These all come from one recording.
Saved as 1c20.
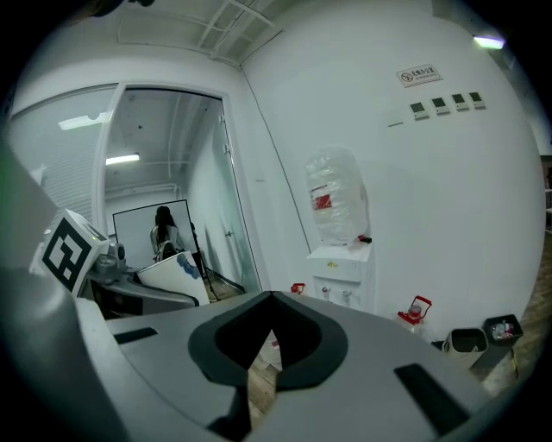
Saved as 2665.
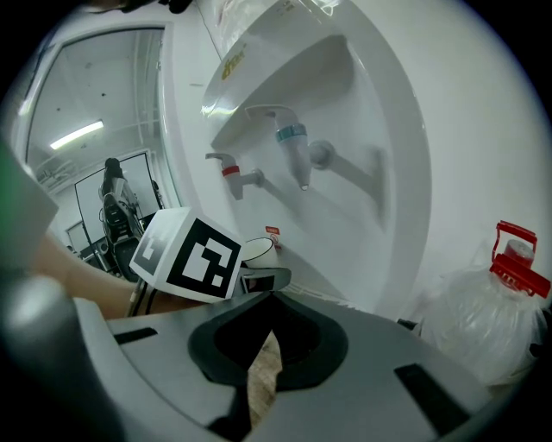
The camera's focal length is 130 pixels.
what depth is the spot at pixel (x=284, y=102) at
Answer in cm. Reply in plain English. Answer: The scene depth at the spot at pixel (x=284, y=102) is 10 centimetres.
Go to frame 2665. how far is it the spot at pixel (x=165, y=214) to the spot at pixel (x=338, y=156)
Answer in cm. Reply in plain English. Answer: The direct distance between the spot at pixel (x=165, y=214) and the spot at pixel (x=338, y=156) works out to 16 centimetres.
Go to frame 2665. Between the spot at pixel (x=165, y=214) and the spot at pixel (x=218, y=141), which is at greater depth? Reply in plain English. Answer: In terms of distance to the camera, between the spot at pixel (x=165, y=214) and the spot at pixel (x=218, y=141) the larger belongs to the spot at pixel (x=218, y=141).
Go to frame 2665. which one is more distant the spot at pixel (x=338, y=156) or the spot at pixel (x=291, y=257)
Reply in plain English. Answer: Between the spot at pixel (x=338, y=156) and the spot at pixel (x=291, y=257), the object deeper in the scene is the spot at pixel (x=291, y=257).
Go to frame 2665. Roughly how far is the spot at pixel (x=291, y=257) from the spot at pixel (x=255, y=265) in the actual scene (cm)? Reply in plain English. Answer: A string stretched from the spot at pixel (x=291, y=257) to the spot at pixel (x=255, y=265) would measure 6 centimetres.
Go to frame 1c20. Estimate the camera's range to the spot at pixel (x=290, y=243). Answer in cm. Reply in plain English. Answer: Relative to the camera, the spot at pixel (x=290, y=243) sits at a depth of 104 centimetres.
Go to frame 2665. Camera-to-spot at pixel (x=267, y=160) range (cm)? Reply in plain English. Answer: The z-distance from the camera to the spot at pixel (x=267, y=160) is 16 centimetres.
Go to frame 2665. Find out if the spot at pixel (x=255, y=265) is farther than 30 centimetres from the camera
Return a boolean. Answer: false
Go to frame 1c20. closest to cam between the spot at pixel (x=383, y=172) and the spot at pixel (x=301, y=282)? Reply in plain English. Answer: Measured from the camera, the closer of the spot at pixel (x=383, y=172) and the spot at pixel (x=301, y=282) is the spot at pixel (x=383, y=172).
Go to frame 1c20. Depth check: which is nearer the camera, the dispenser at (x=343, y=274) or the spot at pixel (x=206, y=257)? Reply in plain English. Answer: Depth-wise, of the dispenser at (x=343, y=274) and the spot at pixel (x=206, y=257), the nearer is the dispenser at (x=343, y=274).
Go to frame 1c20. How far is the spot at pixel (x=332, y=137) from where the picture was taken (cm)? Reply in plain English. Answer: Looking through the camera, the spot at pixel (x=332, y=137) is about 68 centimetres away.
